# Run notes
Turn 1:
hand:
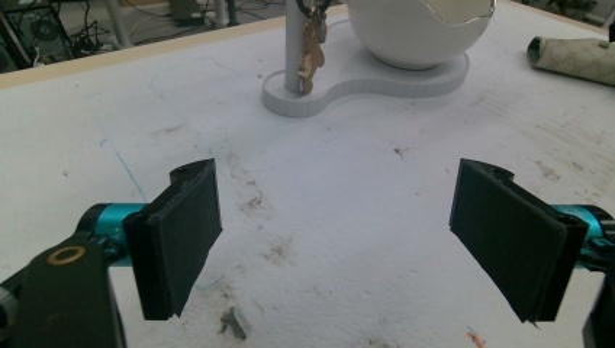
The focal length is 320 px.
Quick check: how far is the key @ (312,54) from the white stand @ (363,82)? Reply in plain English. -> Roughly 7.4 centimeters.
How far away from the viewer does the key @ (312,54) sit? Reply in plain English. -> Somewhere near 24.3 centimeters.
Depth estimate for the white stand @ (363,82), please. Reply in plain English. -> About 29.9 centimeters from the camera.
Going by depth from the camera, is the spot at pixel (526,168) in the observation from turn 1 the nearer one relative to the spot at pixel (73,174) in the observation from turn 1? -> No.
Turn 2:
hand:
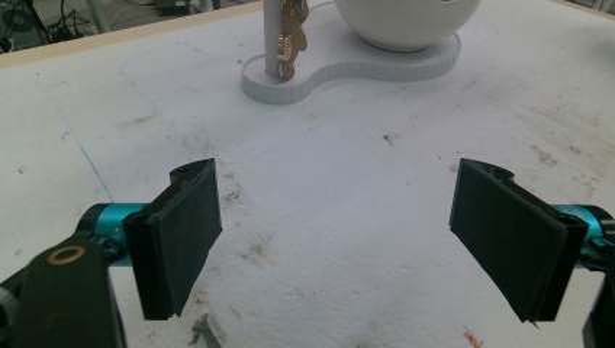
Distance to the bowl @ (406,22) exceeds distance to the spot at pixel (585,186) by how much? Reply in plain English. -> It's 4.7 centimeters deeper.
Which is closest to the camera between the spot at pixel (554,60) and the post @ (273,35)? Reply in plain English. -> Pretty sure it's the post @ (273,35).
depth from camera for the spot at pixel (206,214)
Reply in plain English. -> Roughly 9.5 centimeters from the viewpoint.
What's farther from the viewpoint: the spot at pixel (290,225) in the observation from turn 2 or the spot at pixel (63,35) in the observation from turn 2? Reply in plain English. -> The spot at pixel (63,35) in the observation from turn 2 is farther.
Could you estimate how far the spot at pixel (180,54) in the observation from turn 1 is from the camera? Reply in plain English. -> Roughly 33.3 centimeters from the viewpoint.
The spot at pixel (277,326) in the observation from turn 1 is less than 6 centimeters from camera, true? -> No.
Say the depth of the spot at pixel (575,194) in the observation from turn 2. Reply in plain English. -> 20.5 centimeters.
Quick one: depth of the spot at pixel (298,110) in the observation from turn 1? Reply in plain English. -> 26.4 centimeters or so.
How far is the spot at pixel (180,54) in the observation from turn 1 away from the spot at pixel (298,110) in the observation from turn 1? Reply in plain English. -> Best guess: 16.3 centimeters.
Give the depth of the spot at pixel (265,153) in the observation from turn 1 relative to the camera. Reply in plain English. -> 23.3 centimeters, roughly.
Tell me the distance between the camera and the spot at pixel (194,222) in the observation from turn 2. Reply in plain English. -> Estimated at 8.7 centimeters.
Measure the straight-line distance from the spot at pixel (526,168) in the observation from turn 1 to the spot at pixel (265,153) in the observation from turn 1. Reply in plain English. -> It comes to 20.1 centimeters.
